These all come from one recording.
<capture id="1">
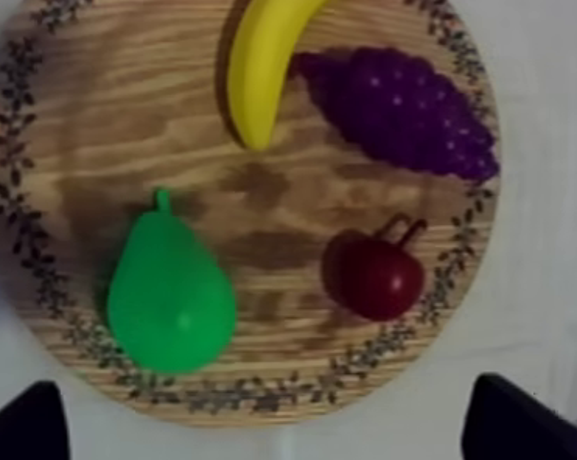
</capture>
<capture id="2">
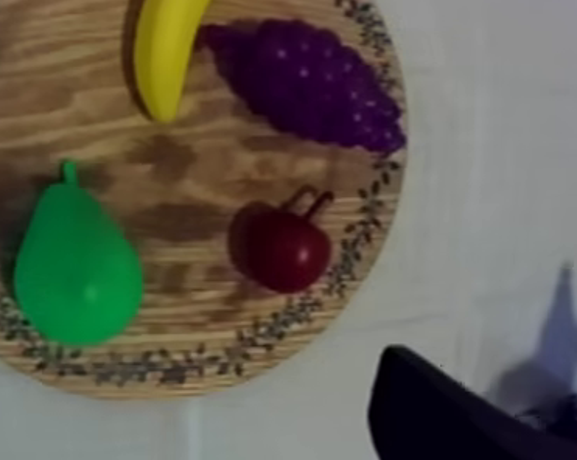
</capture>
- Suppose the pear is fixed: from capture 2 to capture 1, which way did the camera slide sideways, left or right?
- left
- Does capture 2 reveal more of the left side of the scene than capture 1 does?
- no
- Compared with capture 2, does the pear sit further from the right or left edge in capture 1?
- left
